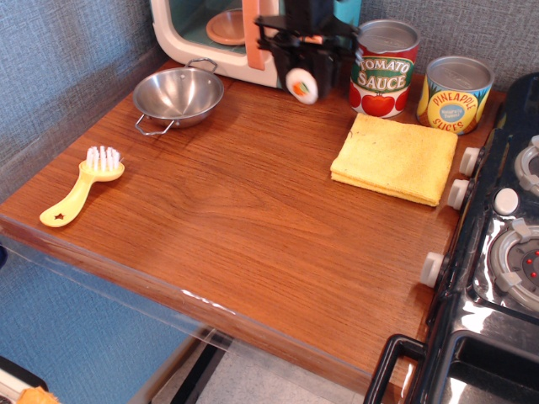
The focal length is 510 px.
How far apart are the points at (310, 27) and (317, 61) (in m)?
0.03
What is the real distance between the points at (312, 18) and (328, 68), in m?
0.05
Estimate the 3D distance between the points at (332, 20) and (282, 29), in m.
0.04
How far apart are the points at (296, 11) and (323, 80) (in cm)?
6.6
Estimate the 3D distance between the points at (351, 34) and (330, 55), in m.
0.03
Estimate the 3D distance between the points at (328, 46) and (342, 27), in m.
0.02
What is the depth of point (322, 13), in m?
0.44
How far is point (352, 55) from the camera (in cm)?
44.2
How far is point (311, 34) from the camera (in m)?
0.44
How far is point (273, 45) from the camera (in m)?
0.47
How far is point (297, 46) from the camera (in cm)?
46.4
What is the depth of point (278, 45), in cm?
46.3
